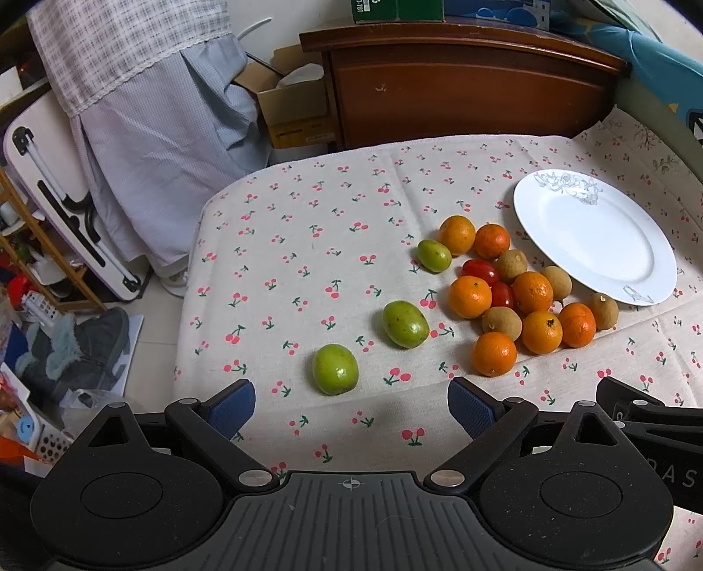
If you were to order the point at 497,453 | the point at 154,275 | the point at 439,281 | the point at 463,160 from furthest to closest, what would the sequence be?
1. the point at 154,275
2. the point at 463,160
3. the point at 439,281
4. the point at 497,453

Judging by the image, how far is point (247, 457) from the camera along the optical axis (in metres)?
0.068

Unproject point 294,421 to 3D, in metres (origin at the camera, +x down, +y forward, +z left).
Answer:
(0.078, 0.205, 0.038)

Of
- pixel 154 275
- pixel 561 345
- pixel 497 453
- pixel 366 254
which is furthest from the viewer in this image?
pixel 154 275

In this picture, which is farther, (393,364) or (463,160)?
(463,160)

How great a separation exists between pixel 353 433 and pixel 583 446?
15.4 cm

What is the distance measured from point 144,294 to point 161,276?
16.3 cm

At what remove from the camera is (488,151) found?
1.235 ft

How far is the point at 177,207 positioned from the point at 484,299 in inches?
22.53

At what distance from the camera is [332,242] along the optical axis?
30.4 centimetres

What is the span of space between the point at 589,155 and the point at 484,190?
241 mm

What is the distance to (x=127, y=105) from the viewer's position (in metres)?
0.380

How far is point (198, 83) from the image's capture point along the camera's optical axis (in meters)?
0.427

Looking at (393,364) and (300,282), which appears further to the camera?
(300,282)

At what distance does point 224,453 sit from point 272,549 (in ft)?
0.108

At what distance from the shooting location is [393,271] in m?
0.273

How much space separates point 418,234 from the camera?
29.6 cm

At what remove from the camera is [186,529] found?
1.66 inches

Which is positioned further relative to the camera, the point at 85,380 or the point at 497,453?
the point at 85,380

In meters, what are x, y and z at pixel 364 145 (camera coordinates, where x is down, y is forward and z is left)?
(-0.244, 0.463, -0.019)

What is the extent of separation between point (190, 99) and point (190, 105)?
1.2 cm

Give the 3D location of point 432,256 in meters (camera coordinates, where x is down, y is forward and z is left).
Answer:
(-0.038, 0.257, -0.065)

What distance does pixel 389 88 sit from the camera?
0.384 metres
